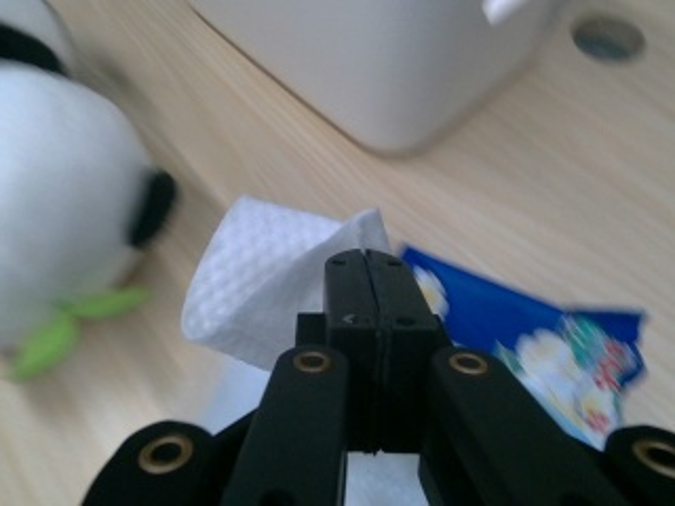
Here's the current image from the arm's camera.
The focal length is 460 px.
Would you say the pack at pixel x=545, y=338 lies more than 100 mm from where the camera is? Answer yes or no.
Yes

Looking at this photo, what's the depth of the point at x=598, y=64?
320 mm

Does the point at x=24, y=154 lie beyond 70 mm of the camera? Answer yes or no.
Yes

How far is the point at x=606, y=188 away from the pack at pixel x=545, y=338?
147 mm

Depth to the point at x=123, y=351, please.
236 mm

